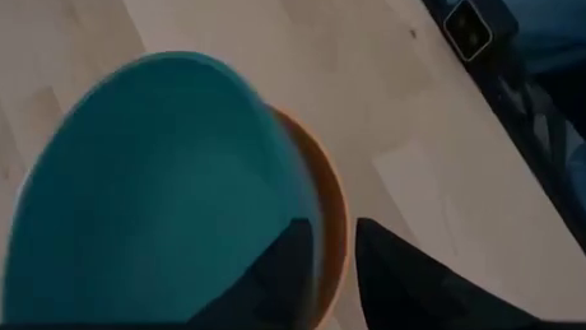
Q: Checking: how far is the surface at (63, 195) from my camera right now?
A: 0.220 meters or so.
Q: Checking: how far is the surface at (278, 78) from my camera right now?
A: 0.365 meters or so.
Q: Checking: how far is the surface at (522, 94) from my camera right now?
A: 0.353 meters or so.
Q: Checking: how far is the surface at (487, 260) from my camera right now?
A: 0.331 meters or so.
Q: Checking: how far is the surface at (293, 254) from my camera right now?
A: 0.081 meters or so.
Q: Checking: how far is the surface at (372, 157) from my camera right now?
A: 0.350 meters or so.
